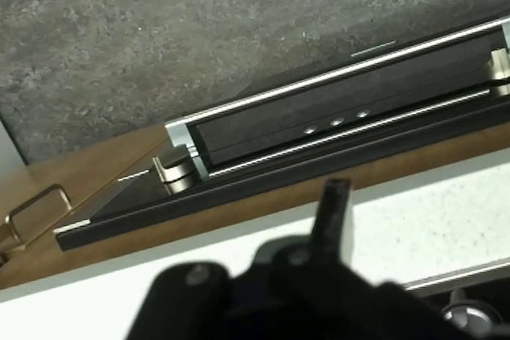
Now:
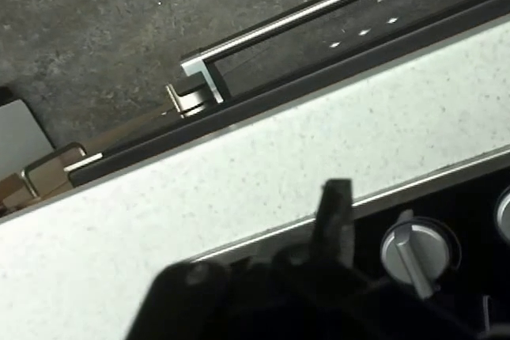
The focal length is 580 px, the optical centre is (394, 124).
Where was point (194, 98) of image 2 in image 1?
[178, 171]
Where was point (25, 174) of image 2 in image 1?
[9, 219]
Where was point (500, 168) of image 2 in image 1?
[441, 292]
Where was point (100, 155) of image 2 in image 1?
[87, 221]
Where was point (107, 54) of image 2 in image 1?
[83, 72]
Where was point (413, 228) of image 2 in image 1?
hidden
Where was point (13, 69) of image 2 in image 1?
out of view
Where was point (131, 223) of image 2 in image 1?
[122, 310]
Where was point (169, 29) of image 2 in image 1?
[147, 54]
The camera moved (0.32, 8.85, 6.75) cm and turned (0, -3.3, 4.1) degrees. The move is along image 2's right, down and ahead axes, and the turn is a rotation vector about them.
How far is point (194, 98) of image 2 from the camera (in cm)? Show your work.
Match in image 1: (178, 171)
Lens distortion: small
Corrected for the turn = (178, 171) rotated by (0, 3.3, -4.1) degrees = (219, 184)
Disparity in y = 184 - 98 = 86 px
Pixels from centre = 184 - 124 = 60 px
Depth = (focal length × move down - pixels from centre × move ahead) / disparity = (580 × 8.85 - 60 × 6.75) / 86 = (5133 - 405) / 86 = 4728 / 86 = 55.0 cm
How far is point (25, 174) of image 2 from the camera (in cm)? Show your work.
Match in image 1: (9, 219)
Lens distortion: small
Corrected for the turn = (9, 219) rotated by (0, 3.3, -4.1) degrees = (63, 241)
Disparity in y = 241 - 174 = 67 px
Pixels from centre = 241 - 124 = 117 px
Depth = (focal length × move down - pixels from centre × move ahead) / disparity = (580 × 8.85 - 117 × 6.75) / 67 = (5133 - 789.75) / 67 = 4343.25 / 67 = 64.8 cm
